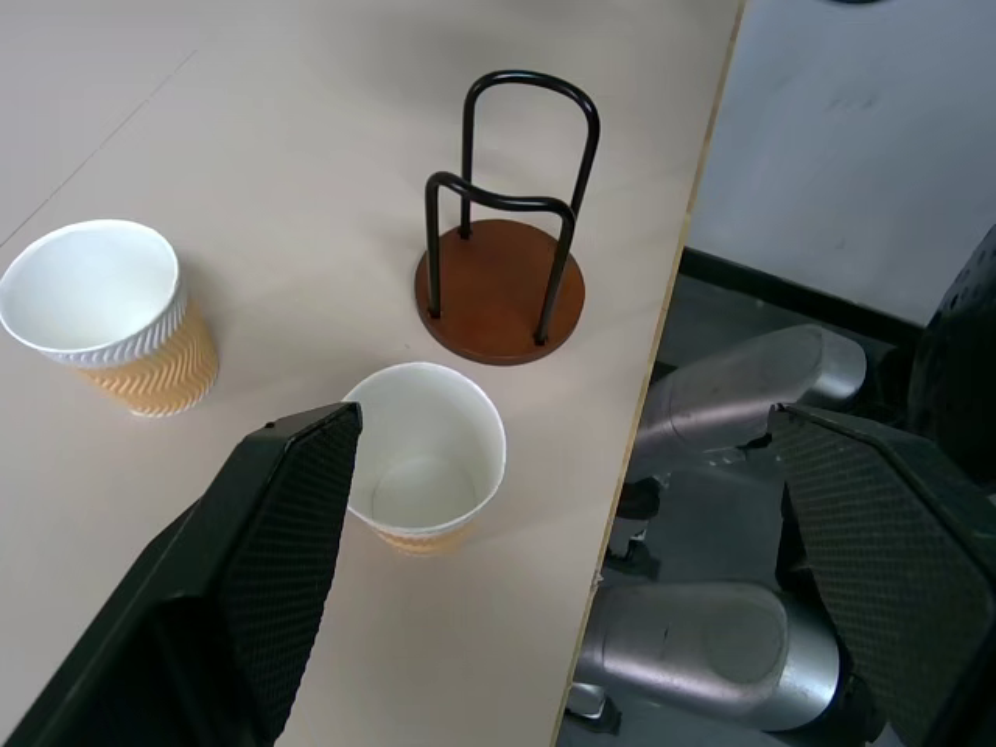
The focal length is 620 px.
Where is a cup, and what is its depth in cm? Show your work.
Pixel: (95, 296)
Edges: (81, 372), (164, 239)
Span in pixels = √((164 − 81)² + (372 − 239)²) = 157 px
Actual span ≈ 6.9 cm
Depth = focal length × actual span ÷ span in pixels = 620 × 6.9 ÷ 157 = 27.2 cm
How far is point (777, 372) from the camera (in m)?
0.489
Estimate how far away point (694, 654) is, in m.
0.415
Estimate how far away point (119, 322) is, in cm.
30.9
